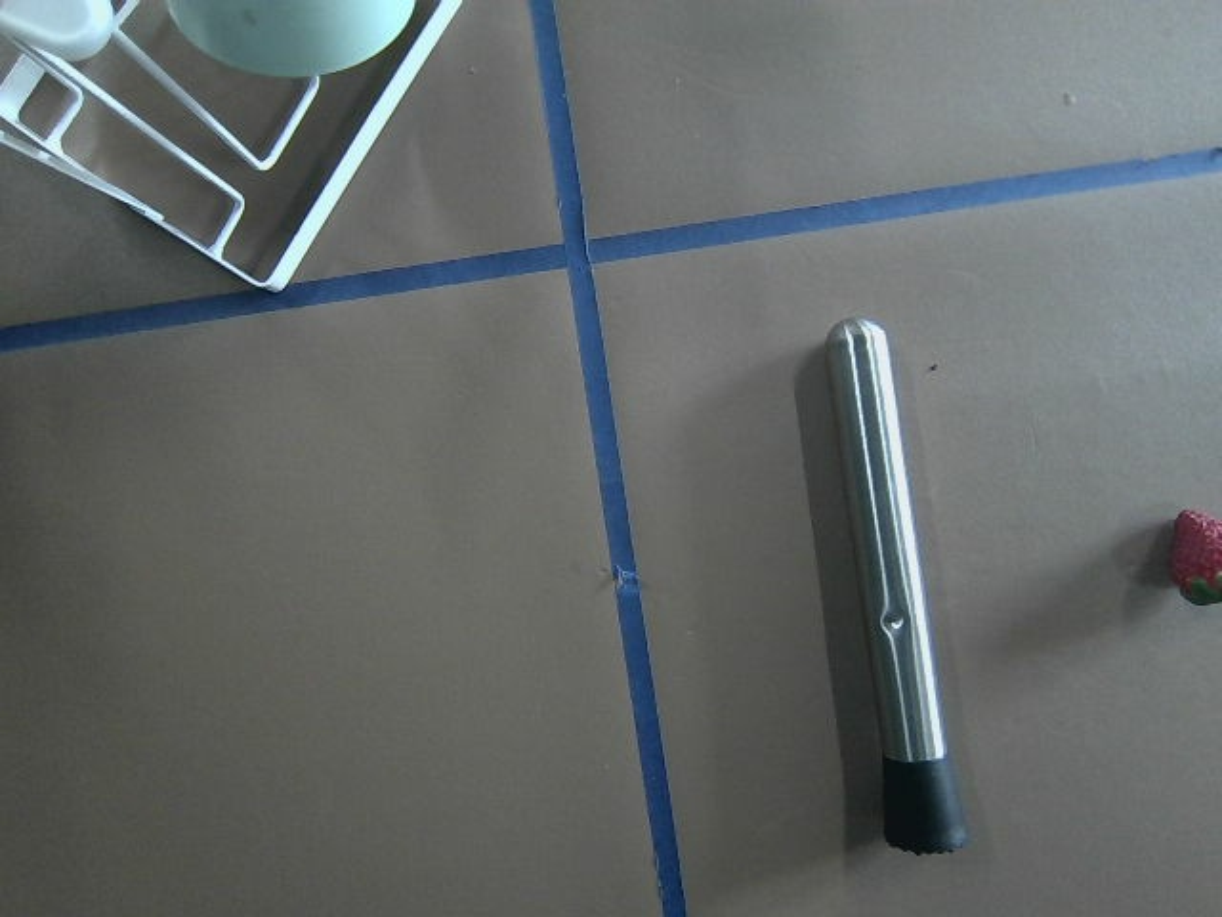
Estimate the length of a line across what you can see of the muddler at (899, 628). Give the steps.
Actual span ≈ 20.7 cm
Edge pixels: (862, 320), (927, 853)
Span in the image = √((927 - 862)² + (853 - 320)²) = 537 px
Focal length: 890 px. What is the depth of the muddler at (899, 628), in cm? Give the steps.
Depth = focal length × actual span / span in the image = 890 × 20.7 / 537 = 34.3 cm
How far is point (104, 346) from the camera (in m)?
0.359
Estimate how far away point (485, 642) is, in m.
0.362
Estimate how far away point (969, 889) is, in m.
0.364
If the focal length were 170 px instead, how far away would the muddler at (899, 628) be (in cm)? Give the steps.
Depth = focal length × actual span / span in the image = 170 × 20.7 / 537 = 6.6 cm
